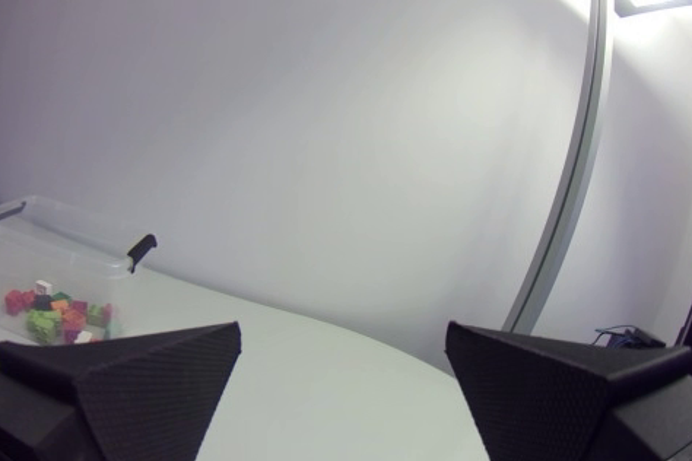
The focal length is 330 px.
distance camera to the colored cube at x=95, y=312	12.9 inches
